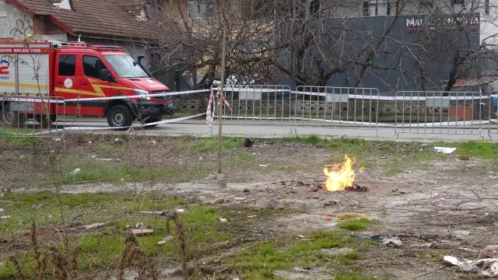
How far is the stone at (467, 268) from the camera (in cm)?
661.7
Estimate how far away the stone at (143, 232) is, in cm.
806.6
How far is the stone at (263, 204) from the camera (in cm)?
987.9
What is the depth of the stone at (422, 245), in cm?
753.9
